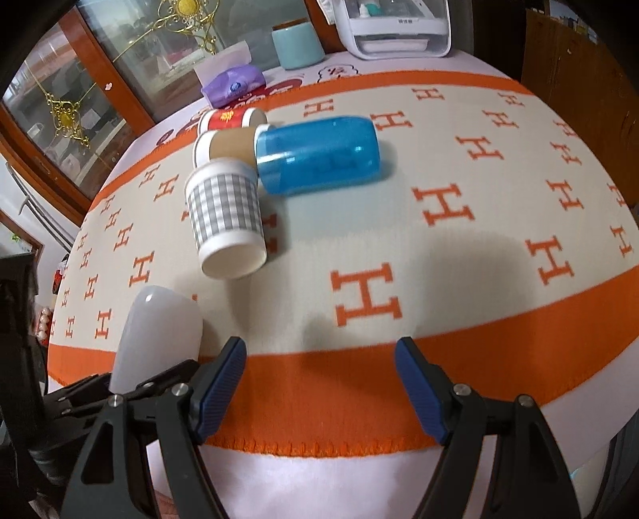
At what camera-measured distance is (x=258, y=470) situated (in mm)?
132

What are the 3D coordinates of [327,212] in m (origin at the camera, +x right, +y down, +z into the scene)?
(0.006, -0.055, 0.210)

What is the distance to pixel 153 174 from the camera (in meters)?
0.358

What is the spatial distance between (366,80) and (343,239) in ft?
1.127

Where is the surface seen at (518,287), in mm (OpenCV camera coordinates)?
(152, 9, 141)

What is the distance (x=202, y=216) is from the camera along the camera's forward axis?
164 millimetres

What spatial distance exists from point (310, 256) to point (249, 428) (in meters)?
0.142

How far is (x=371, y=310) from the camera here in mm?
165

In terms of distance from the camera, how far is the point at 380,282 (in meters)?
0.172

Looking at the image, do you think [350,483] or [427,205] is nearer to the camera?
[350,483]

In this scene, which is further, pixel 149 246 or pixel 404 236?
pixel 149 246

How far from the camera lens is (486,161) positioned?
0.640ft

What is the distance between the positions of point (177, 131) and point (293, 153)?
1.559 feet

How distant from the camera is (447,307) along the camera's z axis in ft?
0.499

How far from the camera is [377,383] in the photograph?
5.64 inches

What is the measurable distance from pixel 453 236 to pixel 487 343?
8.7 centimetres

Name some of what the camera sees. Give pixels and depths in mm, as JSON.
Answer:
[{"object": "blue plastic cup", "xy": [319, 153], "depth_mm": 183}, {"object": "H-patterned cloth", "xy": [439, 208], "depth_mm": 186}, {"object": "brown paper cup", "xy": [225, 145], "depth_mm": 211}, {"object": "grey checked paper cup", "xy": [225, 215], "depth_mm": 162}, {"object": "tissue pack", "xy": [234, 83], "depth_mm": 382}, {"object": "red paper cup", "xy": [229, 119], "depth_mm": 245}]

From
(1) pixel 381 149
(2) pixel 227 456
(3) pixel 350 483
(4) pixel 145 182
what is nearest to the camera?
(3) pixel 350 483
